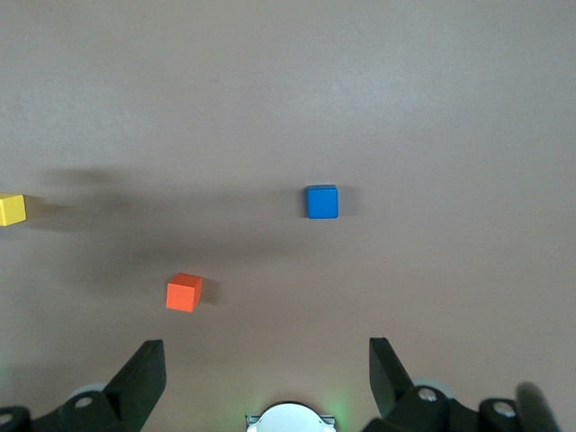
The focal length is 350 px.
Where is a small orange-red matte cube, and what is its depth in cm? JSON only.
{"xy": [184, 288], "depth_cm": 62.3}
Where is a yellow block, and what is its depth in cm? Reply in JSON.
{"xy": [13, 209], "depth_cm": 62.8}
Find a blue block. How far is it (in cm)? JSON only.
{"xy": [322, 195], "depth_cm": 57.1}
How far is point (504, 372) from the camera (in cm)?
67.5
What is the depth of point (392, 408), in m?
0.112
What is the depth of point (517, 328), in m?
0.652
